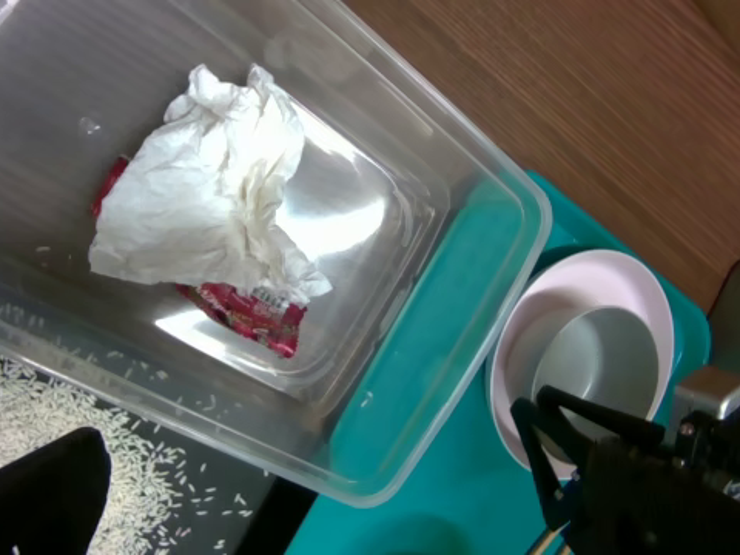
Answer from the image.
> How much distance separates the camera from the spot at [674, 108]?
I'd say 16.9 in.
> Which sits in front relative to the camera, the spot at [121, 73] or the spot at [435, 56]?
Should be the spot at [121, 73].
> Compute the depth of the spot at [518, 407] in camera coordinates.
Its depth is about 13.7 in.
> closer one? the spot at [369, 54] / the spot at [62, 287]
The spot at [369, 54], it seems.
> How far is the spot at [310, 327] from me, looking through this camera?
Roughly 13.0 in.
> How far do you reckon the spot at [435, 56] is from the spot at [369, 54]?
Roughly 5.2 in in a straight line.
